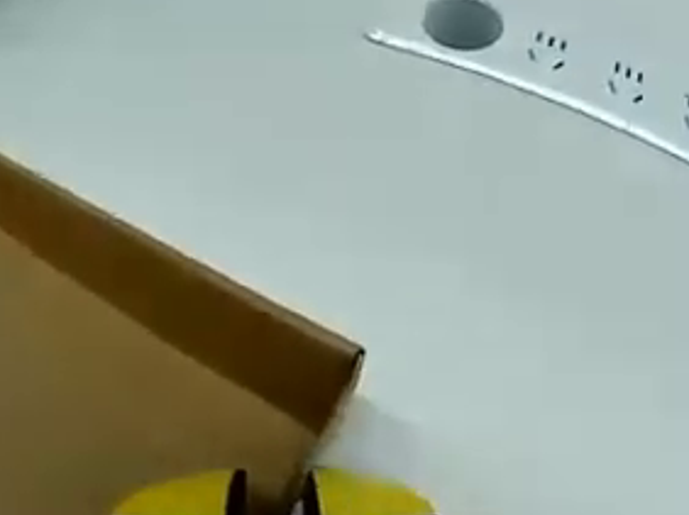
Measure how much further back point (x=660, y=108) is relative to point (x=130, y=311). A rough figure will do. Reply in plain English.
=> The range offset of point (x=660, y=108) beyond point (x=130, y=311) is 3 centimetres.
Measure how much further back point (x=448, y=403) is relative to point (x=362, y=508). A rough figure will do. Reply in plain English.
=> The range offset of point (x=448, y=403) beyond point (x=362, y=508) is 8 centimetres.
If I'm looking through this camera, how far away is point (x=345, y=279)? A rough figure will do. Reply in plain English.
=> Relative to the camera, point (x=345, y=279) sits at a depth of 19 centimetres.
